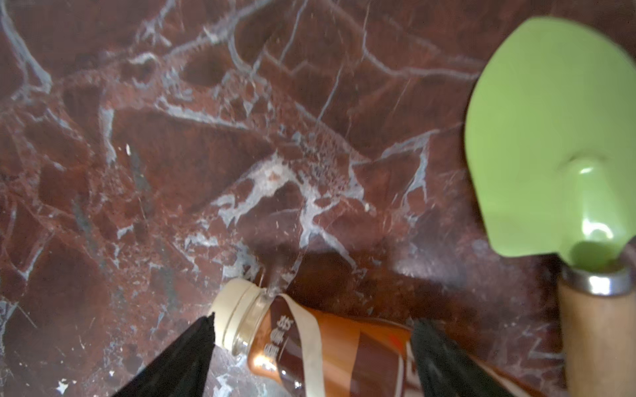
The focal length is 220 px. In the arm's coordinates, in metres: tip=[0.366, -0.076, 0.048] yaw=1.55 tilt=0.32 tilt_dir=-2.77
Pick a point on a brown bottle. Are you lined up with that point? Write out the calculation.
Brown bottle: at (327, 350)
Where the gripper would land: (320, 279)
Gap right in the picture ≈ 0.006 m
Gap up in the picture ≈ -0.013 m
Picture right, in the arm's axes = (cos(yaw), sin(yaw)) = (cos(1.55), sin(1.55)) = (0.021, 1.000)
Picture up, in the arm's axes = (-sin(yaw), cos(yaw)) = (-1.000, 0.021)
Move = gap right · picture right + gap up · picture up = 0.006 · (0.021, 1.000) + (-0.013) · (-1.000, 0.021) = (0.013, 0.006) m
New position = tip + move = (0.366, -0.076) + (0.013, 0.006) = (0.379, -0.070) m
Distance to move = √(0.013² + 0.006²) = 0.014 m
Lined up (within 0.02 m)? 0.014 < 0.02, so yes
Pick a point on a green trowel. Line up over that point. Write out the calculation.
Green trowel: at (550, 137)
Where the gripper would land: (320, 279)
Gap right in the picture ≈ 0.101 m
Gap up in the picture ≈ 0.076 m
Picture right, in the arm's axes = (cos(yaw), sin(yaw)) = (cos(1.55), sin(1.55)) = (0.021, 1.000)
Picture up, in the arm's axes = (-sin(yaw), cos(yaw)) = (-1.000, 0.021)
Move = gap right · picture right + gap up · picture up = 0.101 · (0.021, 1.000) + 0.076 · (-1.000, 0.021) = (-0.074, 0.103) m
New position = tip + move = (0.366, -0.076) + (-0.074, 0.103) = (0.292, 0.027) m
Distance to move = √((-0.074)² + 0.103²) = 0.127 m
Already lined up (within 0.02 m)? 0.127 ≥ 0.02, so no
